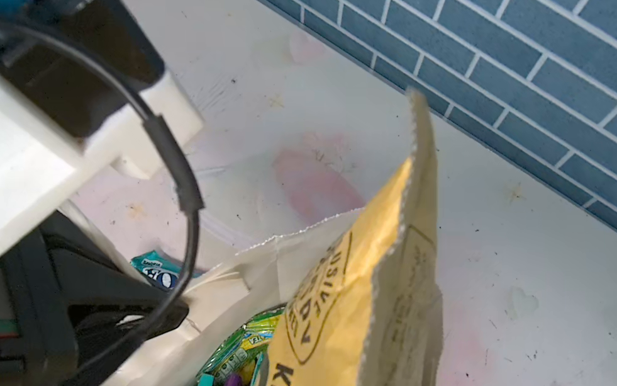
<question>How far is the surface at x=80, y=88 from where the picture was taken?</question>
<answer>11.0 centimeters.</answer>
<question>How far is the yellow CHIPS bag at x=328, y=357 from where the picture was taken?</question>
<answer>9.1 centimeters.</answer>
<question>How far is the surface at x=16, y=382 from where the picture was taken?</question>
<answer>10.8 centimeters.</answer>
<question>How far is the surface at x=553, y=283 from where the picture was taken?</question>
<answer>49.9 centimeters.</answer>
